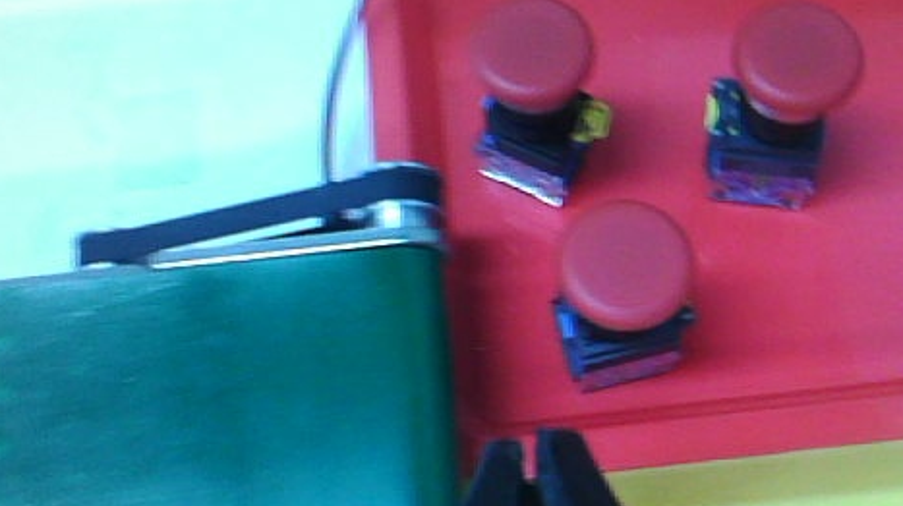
Input: To be horizontally centred in the wrist-camera photo, does the red button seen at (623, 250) need to move right or left?
Output: left
Input: Is the width of the red button smaller than 2 inches? True or false?
Output: true
